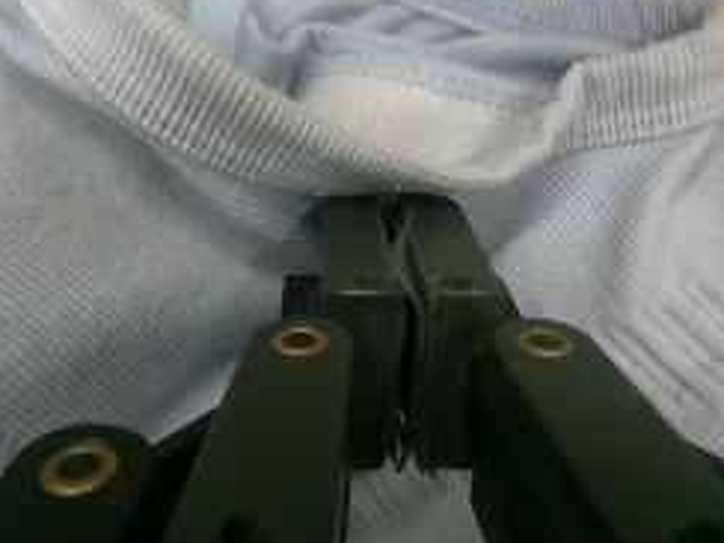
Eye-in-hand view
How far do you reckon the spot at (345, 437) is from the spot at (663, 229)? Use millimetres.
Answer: 92 millimetres
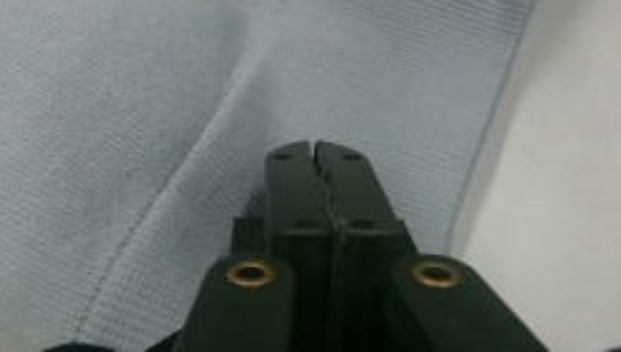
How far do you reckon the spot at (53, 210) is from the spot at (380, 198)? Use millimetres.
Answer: 60 millimetres
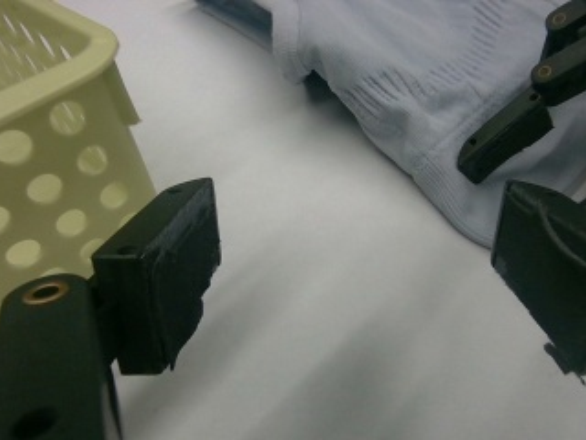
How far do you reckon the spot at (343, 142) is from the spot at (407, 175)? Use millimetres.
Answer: 40 millimetres
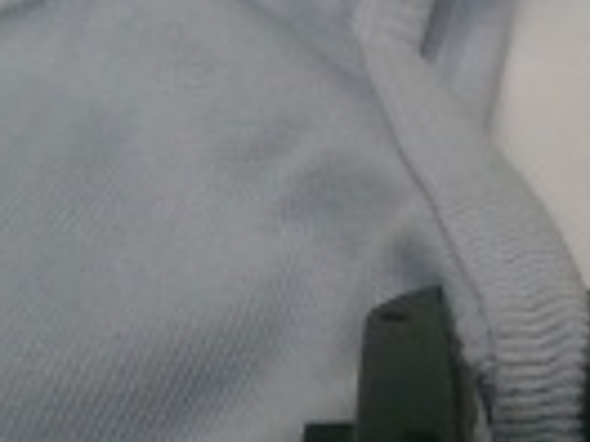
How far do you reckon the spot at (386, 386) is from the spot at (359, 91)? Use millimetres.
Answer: 111 millimetres
